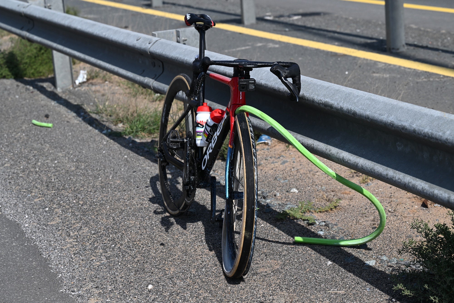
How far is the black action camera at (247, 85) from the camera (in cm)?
275.0
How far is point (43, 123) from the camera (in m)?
5.434
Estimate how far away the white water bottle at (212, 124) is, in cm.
319.1
